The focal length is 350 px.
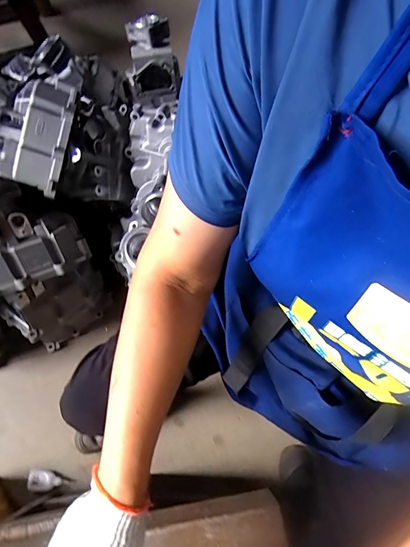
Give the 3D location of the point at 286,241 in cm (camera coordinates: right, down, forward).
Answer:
(6.1, -2.4, 25.9)

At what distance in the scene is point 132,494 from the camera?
0.305 metres

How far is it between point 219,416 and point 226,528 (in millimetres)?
413

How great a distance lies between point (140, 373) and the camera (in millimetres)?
319

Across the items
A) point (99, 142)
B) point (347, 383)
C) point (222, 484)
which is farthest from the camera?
point (222, 484)

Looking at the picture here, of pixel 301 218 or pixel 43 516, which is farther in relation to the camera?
pixel 43 516

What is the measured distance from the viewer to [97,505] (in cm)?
32.5

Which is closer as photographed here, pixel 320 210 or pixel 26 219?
pixel 320 210

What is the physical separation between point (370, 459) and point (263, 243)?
32.8 centimetres

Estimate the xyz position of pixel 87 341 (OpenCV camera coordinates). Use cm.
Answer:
(-33.0, 19.2, 97.8)

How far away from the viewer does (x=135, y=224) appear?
2.383 ft

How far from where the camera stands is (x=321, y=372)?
36.8 centimetres

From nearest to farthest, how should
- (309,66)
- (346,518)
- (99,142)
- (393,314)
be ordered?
(309,66), (393,314), (346,518), (99,142)

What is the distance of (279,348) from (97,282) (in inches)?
24.87

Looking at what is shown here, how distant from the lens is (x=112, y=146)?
785 mm

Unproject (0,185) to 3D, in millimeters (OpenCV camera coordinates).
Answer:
(-386, -166, 657)

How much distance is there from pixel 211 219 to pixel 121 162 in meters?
0.581

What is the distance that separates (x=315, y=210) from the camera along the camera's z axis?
231mm

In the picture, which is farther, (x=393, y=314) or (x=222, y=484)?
(x=222, y=484)

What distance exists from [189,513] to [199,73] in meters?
0.581

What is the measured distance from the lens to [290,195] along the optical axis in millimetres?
234

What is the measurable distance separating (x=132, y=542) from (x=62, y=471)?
26.66 inches

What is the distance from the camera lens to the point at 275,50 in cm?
18.4
